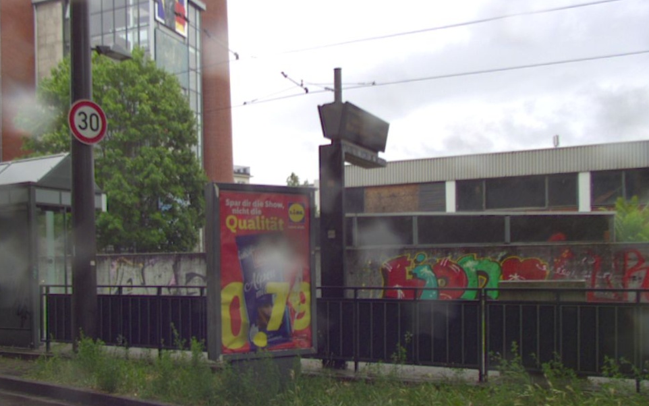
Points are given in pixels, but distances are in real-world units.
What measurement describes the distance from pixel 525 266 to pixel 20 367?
12.0m

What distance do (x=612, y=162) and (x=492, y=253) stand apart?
7599 millimetres

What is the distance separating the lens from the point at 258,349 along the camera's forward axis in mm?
7142

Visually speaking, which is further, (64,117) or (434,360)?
(64,117)

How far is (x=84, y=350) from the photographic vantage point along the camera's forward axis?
8119mm

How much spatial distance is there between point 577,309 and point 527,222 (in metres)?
14.4

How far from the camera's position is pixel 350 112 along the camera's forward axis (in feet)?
27.6

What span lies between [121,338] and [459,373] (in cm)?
458

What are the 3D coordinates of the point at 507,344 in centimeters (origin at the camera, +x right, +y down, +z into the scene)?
(189, 145, 727)

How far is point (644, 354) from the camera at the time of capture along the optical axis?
6.82m

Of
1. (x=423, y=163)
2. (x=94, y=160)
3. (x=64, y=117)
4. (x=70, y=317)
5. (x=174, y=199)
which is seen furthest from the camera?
(x=174, y=199)

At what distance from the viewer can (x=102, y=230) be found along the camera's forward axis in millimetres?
29853

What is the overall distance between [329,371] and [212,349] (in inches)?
62.7

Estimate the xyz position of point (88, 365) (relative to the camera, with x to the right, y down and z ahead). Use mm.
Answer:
(-3013, 2006, 8177)

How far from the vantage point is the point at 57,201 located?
10492 mm

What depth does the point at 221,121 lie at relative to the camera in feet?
24.0

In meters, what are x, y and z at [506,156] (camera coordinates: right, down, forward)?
(5.86, -1.43, 23.41)

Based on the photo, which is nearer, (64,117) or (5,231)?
(64,117)

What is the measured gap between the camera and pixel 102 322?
931 cm

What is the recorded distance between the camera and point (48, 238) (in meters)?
10.3

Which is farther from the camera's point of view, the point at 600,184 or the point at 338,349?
the point at 600,184

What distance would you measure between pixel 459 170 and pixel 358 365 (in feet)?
54.7

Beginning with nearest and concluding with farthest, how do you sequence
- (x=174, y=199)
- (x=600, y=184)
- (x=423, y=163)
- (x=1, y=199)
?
(x=1, y=199)
(x=423, y=163)
(x=600, y=184)
(x=174, y=199)
